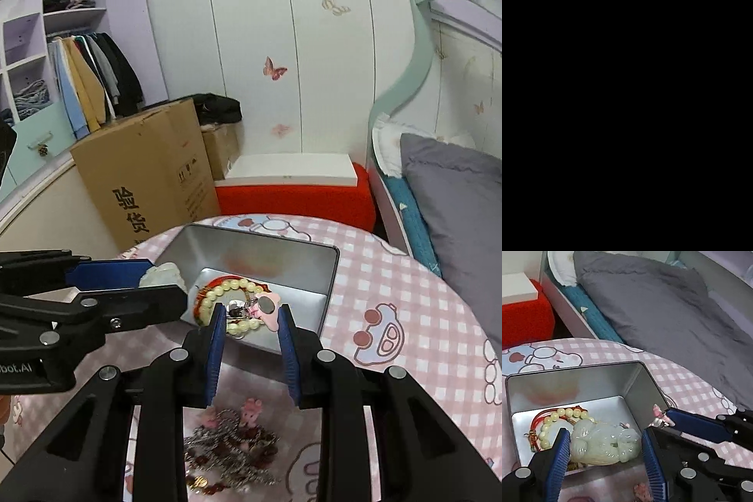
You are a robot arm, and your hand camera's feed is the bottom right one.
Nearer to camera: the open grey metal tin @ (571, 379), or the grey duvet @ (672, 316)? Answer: the open grey metal tin
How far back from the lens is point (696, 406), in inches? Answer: 12.3 inches
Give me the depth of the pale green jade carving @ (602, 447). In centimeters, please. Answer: 11.4 centimeters
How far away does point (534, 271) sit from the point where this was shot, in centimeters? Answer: 111.0 centimeters
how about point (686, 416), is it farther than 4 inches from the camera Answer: yep
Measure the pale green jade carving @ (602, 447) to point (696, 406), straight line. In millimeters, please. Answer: 233 millimeters
